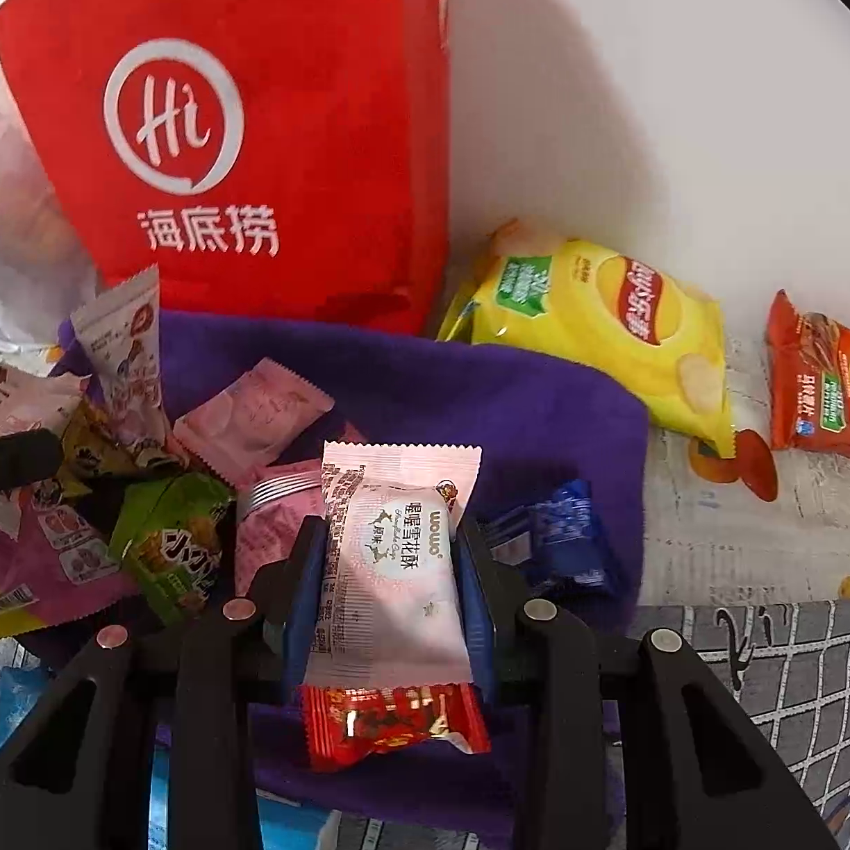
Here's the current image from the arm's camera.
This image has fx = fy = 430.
Is the white-and-pink packet at (240,431) wider than 2 centimetres across? True or false?
True.
To bring the red candy packet at (348,726) to the green packet at (163,537), is the motion to the right or to the left in the image?
Left.
With the camera as the reference point, is the red candy packet at (348,726) farther or closer than the white-and-pink packet at (240,431)?
Closer.
Camera stays still; the white-and-pink packet at (240,431) moves. Right or left to be horizontally centred?
Right.
On screen, must the green packet at (163,537) move down or up to reach the red candy packet at (348,726)?
Down.
quick one: in the image, would the white-and-pink packet at (240,431) go down or up to get to the red candy packet at (348,726)?
Down.
